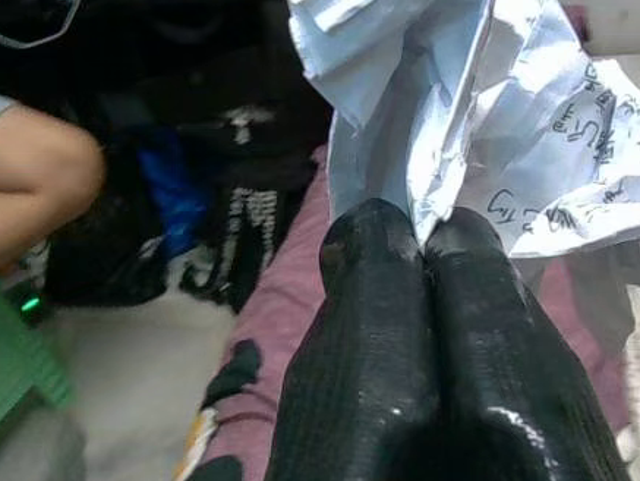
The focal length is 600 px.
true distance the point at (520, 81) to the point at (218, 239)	44.3 in.
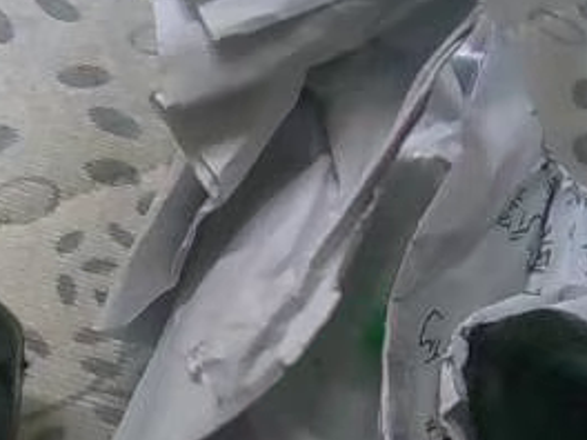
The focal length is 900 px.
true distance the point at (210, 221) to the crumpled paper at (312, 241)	0.7 in.
